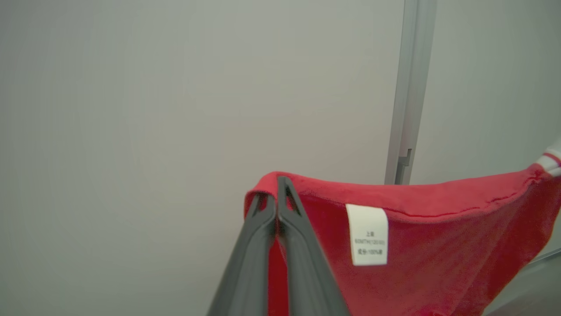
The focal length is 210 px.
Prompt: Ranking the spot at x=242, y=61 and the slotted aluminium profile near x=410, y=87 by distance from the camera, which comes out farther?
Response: The slotted aluminium profile near x=410, y=87.

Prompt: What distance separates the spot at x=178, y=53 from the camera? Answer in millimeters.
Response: 258 mm.

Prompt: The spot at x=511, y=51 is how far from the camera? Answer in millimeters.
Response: 445 mm.

